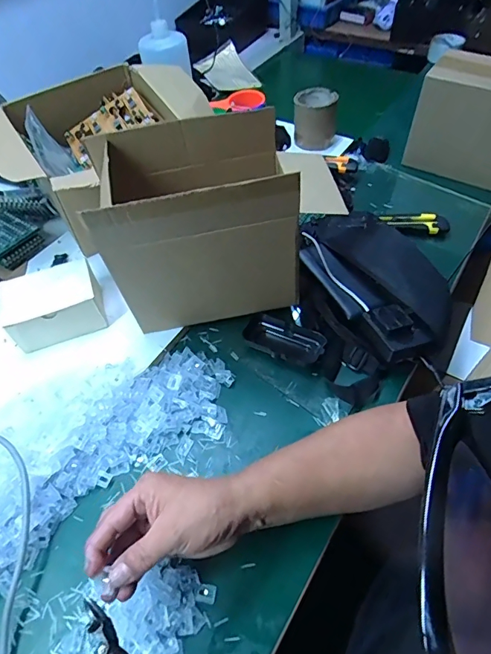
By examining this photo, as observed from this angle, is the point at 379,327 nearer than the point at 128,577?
No

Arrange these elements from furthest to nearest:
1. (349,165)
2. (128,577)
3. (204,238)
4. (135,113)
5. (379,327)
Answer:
(349,165) > (135,113) > (379,327) > (204,238) > (128,577)

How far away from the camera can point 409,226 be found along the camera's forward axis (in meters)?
0.722

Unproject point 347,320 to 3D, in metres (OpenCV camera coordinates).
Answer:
(0.140, -0.009, 0.586)

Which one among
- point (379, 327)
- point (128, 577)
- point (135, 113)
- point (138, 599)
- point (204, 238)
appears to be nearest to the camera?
point (128, 577)

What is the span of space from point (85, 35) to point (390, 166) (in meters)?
0.938

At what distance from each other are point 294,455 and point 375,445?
0.080 metres

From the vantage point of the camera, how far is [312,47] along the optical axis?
4.271 ft

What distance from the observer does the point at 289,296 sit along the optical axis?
58.8 centimetres

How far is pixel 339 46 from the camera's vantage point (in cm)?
131.2

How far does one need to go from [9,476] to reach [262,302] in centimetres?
36.3

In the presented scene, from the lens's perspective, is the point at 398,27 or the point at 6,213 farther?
the point at 398,27

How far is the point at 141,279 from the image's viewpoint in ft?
1.686

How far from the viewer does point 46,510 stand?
0.459 m

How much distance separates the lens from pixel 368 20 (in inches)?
50.89

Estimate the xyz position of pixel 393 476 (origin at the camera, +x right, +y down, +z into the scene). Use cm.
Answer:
(14.6, 14.8, 42.3)

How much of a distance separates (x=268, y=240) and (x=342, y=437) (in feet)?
0.746

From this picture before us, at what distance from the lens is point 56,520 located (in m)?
0.463

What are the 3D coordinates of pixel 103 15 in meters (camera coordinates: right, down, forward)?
(-0.379, -0.834, 1.143)

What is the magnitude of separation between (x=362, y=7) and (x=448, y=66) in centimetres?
76.9

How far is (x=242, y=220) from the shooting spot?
45.9 centimetres

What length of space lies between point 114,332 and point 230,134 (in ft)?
1.012

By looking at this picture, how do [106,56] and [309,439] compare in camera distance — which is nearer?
[309,439]
